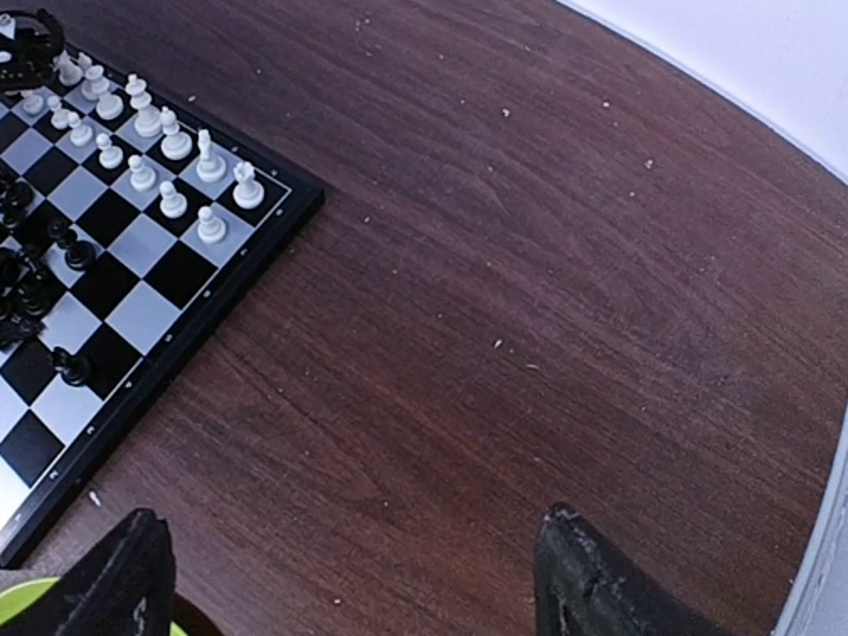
the black pawn at (73,365) depth value = 26.6 cm
the black-and-white checked board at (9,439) side relative to gripper (left/right) = Left
approach-axis distance from fingertips to the black-and-white checked board = 12.7 cm
lateral correction for the black pawn at (73,365) = Left
